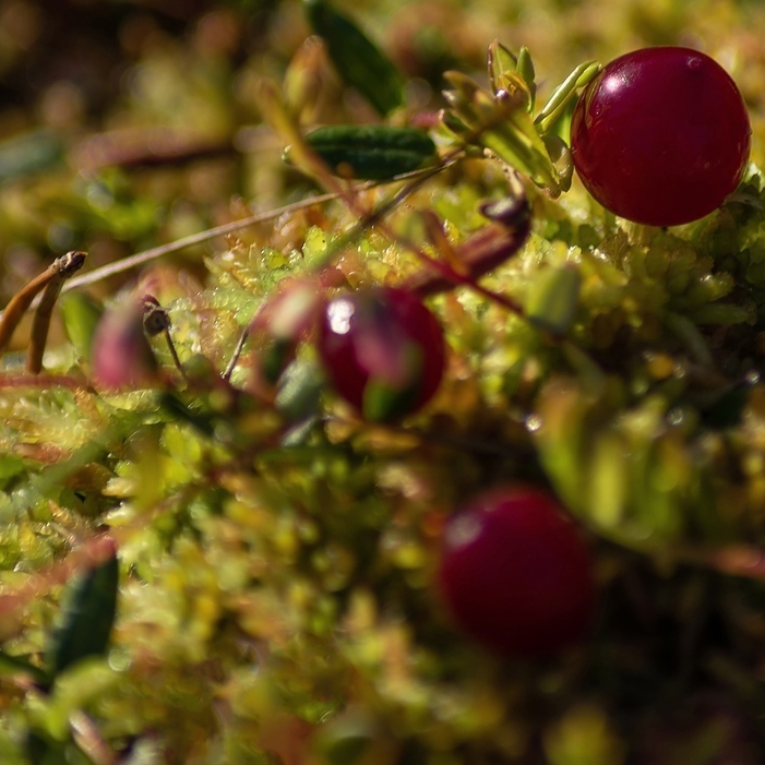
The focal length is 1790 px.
Operator: Tell me the distance between point [300, 569] and the small bud at [121, 349]. Measure in cm.
Robot: Looks like 1.8 cm.
Operator: i need the depth for the ripe red cranberry at [661, 136]
Measure in cm.
Robot: Roughly 11.8 cm from the viewpoint.
Operator: At what distance from the camera does the small bud at [121, 349] appear? Measure in cm.
Robot: It's 10.6 cm away.
Operator: closer one? point [56, 515] / point [608, 476]
Robot: Should be point [608, 476].
Operator: distance from camera to the green leaf at [372, 150]? Measure in cm.
Robot: It's 12.9 cm away.
